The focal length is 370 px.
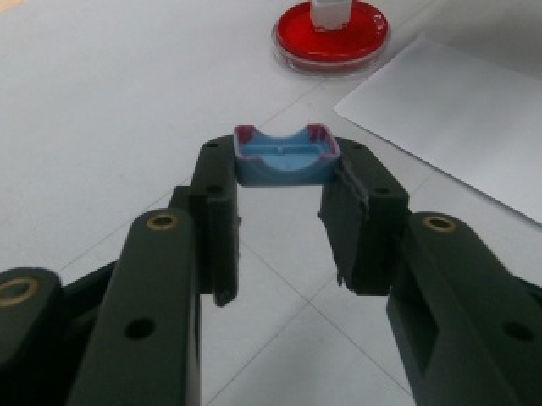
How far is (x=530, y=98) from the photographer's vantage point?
8.54 inches

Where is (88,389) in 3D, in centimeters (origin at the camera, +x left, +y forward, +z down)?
(2.2, 4.4, 2.3)

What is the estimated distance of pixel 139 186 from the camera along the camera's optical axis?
0.622 ft

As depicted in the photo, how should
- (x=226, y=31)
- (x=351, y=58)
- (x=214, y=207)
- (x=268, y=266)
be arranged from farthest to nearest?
1. (x=226, y=31)
2. (x=351, y=58)
3. (x=268, y=266)
4. (x=214, y=207)

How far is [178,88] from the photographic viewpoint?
239 mm

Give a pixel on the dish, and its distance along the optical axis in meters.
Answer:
(332, 34), 0.246 meters

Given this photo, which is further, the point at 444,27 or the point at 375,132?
the point at 444,27

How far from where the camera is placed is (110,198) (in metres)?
0.186

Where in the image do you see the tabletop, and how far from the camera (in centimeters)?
(51, 127), 22.1 centimeters

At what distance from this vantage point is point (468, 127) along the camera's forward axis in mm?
206

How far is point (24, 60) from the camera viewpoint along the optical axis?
0.888ft

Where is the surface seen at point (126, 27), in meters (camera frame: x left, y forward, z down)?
(0.118, 0.291, -0.142)

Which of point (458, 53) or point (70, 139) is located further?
point (458, 53)

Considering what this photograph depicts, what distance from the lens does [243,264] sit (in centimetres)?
16.2

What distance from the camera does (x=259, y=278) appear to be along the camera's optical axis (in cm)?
15.7

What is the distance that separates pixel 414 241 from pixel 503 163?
0.145m

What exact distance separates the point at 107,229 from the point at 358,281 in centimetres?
13.1

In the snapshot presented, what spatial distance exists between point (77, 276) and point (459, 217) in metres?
0.176

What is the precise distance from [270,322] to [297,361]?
18 millimetres
